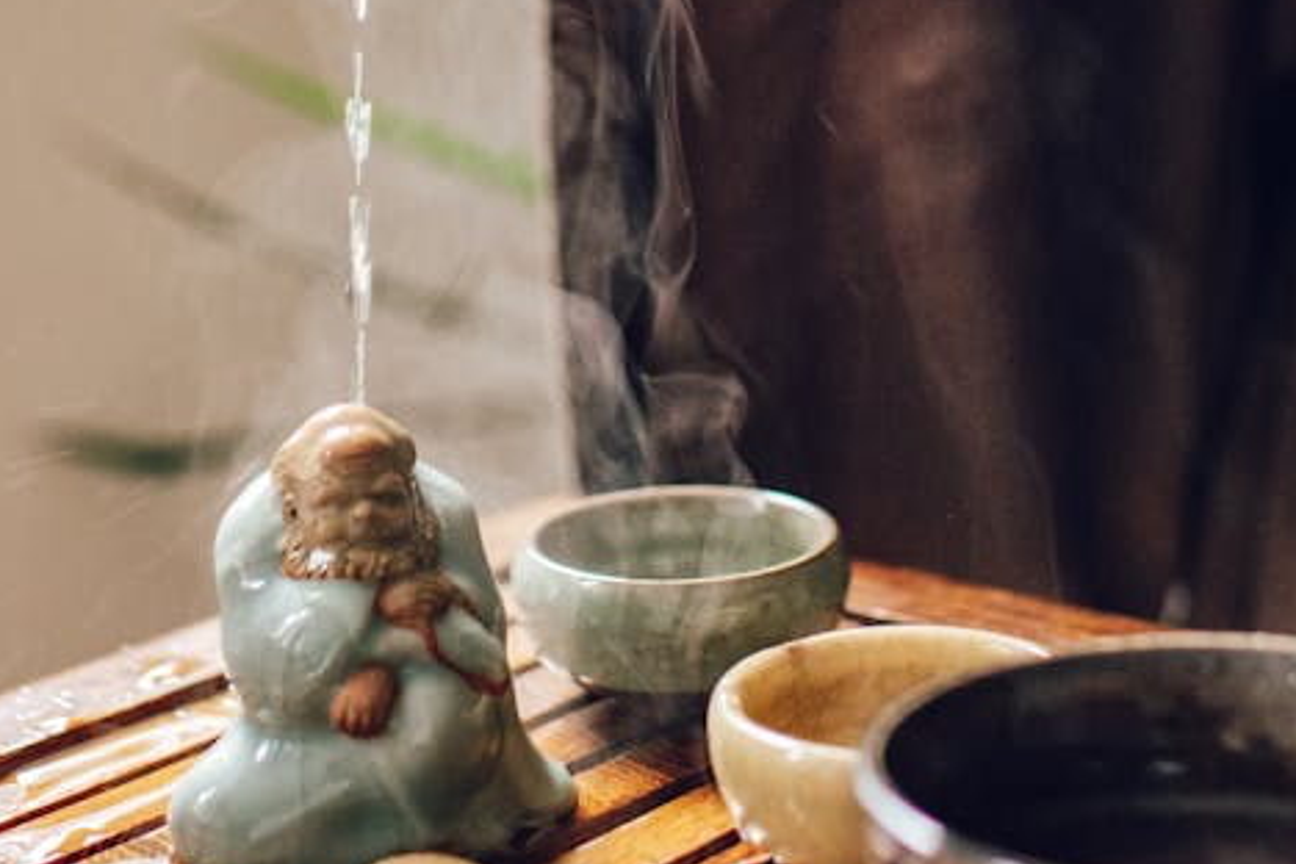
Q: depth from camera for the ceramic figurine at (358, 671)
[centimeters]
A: 64.7 centimeters
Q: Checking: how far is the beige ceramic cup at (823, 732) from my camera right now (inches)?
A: 25.8 inches
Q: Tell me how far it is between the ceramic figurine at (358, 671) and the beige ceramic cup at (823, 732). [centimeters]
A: 6.7 centimeters
